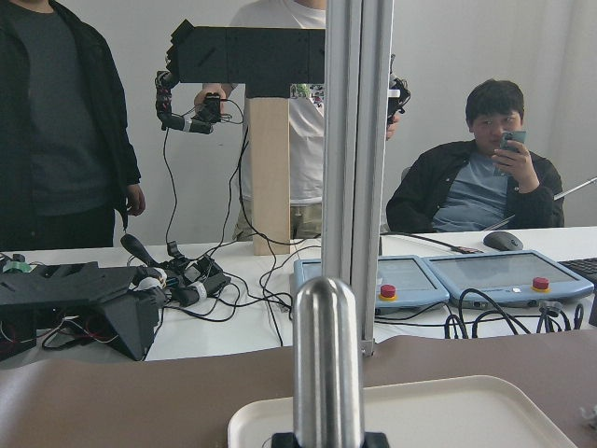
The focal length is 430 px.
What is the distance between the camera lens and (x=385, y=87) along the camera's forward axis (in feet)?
1.45

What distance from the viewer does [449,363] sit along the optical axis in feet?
1.71

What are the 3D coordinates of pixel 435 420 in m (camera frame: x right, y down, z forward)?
(0.136, 0.194, 0.433)

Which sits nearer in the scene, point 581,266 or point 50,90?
point 581,266

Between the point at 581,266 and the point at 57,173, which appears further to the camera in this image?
the point at 57,173

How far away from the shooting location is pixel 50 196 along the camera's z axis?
49.23 inches

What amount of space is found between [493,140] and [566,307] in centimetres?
92.5

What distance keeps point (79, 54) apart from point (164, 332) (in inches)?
35.57

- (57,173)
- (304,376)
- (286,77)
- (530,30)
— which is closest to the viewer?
(304,376)

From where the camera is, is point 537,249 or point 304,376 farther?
point 537,249

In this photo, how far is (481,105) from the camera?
1615 millimetres

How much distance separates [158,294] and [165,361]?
0.853 ft

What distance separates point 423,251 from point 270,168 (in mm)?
462

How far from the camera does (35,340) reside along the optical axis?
2.404ft

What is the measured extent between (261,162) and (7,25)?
0.75 metres

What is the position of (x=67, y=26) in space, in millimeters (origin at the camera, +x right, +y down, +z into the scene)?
(-651, -562, 1215)

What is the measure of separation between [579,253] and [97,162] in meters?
1.40

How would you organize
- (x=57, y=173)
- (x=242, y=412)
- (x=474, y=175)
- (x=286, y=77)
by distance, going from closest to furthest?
(x=242, y=412)
(x=286, y=77)
(x=57, y=173)
(x=474, y=175)

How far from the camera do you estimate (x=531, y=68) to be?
7.495 ft

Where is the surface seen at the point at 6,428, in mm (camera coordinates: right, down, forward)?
(-287, 199, 423)

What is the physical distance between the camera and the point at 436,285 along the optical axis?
883 mm

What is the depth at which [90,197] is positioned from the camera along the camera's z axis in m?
1.34

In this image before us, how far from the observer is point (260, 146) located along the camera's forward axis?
3.421ft
